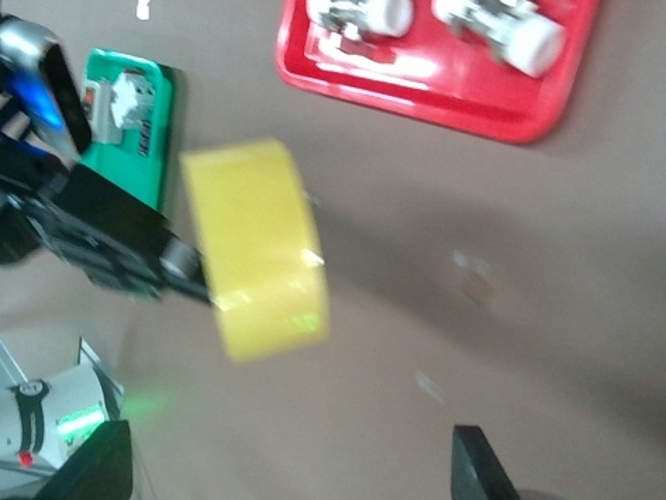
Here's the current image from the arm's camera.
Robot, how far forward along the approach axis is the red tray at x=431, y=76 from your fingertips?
35.7 cm
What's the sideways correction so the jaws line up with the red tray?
Right by 10.5 cm
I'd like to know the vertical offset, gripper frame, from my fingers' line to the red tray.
Up by 16.7 cm
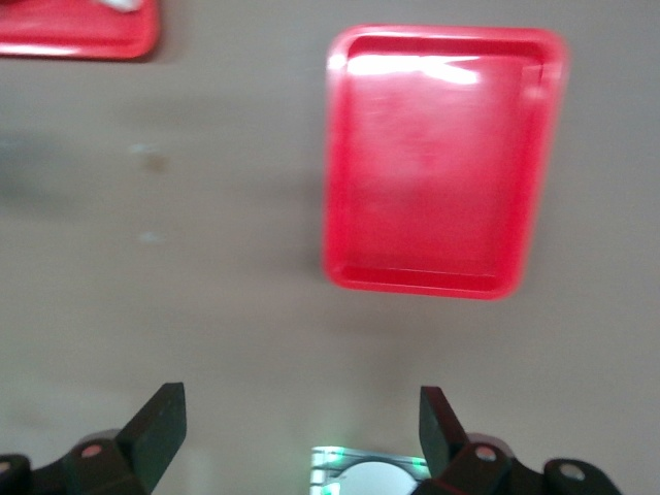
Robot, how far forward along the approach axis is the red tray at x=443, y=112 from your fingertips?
35.7 cm
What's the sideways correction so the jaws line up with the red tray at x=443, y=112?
Right by 15.3 cm
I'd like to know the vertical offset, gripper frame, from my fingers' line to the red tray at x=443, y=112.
Up by 19.0 cm
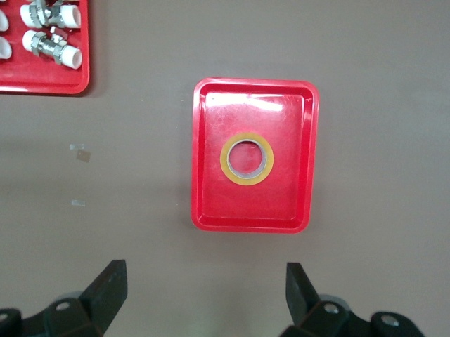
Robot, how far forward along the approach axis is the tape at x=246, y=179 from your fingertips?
43.9 cm
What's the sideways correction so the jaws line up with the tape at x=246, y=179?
Right by 5.8 cm
